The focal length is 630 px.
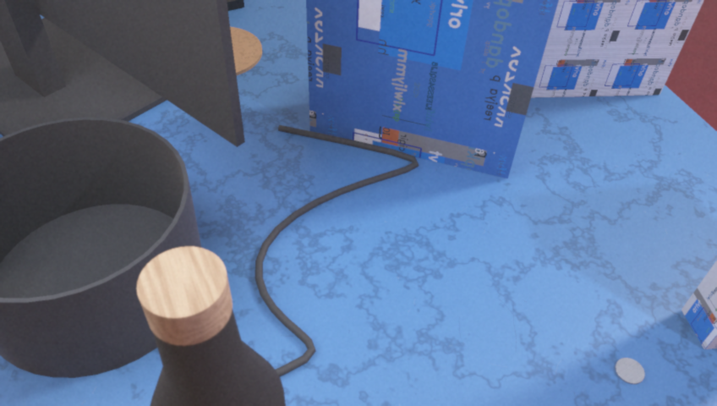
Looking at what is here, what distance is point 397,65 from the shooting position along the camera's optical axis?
538 millimetres

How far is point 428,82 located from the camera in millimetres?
541

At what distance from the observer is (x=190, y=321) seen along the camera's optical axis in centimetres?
20.8

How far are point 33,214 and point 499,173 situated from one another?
1.324 ft

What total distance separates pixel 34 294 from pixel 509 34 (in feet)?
1.357

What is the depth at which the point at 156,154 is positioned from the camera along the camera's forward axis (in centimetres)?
48.7

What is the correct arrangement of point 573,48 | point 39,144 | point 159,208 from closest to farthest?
point 39,144
point 159,208
point 573,48

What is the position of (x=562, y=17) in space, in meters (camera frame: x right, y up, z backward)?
(0.196, 0.178, -0.606)

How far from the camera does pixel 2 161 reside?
1.542ft

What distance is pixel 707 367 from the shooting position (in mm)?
459

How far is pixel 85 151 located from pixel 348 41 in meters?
0.232

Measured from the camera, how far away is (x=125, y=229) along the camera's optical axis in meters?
0.526

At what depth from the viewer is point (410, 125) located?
579 millimetres

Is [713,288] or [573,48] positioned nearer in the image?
[713,288]

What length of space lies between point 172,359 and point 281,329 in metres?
0.245

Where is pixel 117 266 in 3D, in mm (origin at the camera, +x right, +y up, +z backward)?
(-190, -50, -499)

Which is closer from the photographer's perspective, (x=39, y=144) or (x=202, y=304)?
(x=202, y=304)

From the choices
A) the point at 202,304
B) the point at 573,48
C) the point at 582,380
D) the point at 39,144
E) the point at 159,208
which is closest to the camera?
the point at 202,304

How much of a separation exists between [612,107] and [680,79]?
5.017 feet

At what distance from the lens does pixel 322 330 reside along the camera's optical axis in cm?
47.0

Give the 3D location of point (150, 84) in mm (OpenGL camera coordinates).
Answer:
(-170, 97, -515)

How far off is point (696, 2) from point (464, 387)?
439mm

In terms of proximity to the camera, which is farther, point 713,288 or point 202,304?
point 713,288
